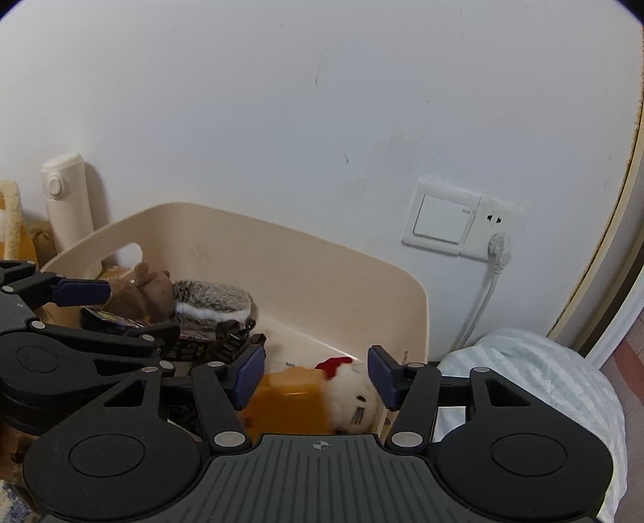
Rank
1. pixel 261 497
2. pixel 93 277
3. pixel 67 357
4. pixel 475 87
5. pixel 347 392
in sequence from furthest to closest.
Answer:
1. pixel 93 277
2. pixel 475 87
3. pixel 347 392
4. pixel 67 357
5. pixel 261 497

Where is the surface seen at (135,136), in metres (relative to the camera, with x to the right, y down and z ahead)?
(-0.222, -0.178, 0.285)

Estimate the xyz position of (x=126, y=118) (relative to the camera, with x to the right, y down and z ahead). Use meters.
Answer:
(-0.232, -0.199, 0.270)

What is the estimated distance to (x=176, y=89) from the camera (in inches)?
10.17

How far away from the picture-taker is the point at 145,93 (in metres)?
0.26

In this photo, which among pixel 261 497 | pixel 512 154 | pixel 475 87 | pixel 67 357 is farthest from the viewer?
pixel 512 154

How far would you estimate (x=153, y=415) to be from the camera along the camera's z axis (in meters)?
0.06

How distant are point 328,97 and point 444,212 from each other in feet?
0.64

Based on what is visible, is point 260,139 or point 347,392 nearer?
point 347,392

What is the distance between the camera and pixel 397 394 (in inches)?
3.75

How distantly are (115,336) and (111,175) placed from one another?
30.8 cm

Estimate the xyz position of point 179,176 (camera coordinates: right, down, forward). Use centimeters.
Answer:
(-16.8, -12.9, 31.9)

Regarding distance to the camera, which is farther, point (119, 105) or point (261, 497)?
point (119, 105)

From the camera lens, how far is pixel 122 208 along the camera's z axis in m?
0.34

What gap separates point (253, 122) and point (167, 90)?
0.11 metres

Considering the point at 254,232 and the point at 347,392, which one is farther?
the point at 254,232

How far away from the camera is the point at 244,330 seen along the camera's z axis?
265mm

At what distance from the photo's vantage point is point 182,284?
284 millimetres

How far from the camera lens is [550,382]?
0.26m

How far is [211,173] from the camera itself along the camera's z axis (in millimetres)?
320

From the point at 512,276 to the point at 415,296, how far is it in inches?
11.14

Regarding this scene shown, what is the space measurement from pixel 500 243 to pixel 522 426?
36.4 cm

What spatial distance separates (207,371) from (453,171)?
0.34 meters
